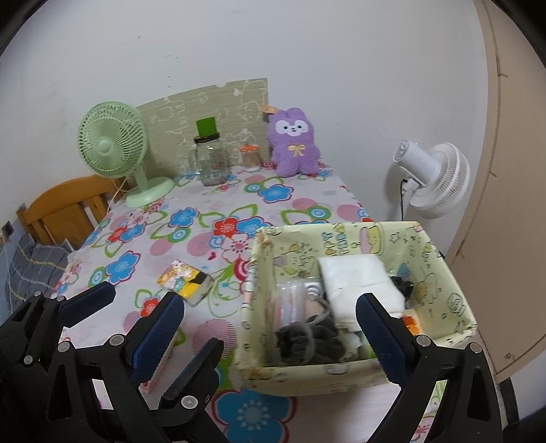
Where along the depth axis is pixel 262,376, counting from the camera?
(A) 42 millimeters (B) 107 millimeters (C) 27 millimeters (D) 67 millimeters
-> B
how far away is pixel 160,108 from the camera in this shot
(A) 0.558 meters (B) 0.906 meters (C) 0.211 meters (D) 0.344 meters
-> A
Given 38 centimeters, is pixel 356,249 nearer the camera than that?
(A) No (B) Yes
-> B
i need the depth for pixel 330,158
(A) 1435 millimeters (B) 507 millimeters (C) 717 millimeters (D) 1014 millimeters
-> C
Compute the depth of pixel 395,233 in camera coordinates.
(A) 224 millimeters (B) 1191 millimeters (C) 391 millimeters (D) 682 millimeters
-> A
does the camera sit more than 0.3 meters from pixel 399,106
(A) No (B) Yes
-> B
